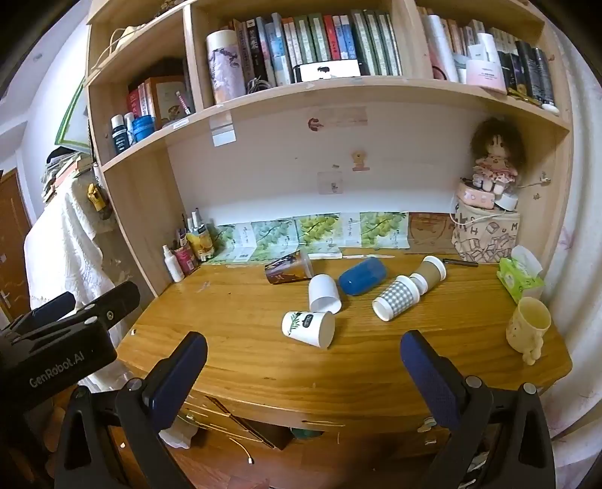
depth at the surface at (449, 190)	0.580 meters
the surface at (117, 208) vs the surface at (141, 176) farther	The surface at (141, 176)
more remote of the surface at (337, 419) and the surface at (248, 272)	The surface at (248, 272)
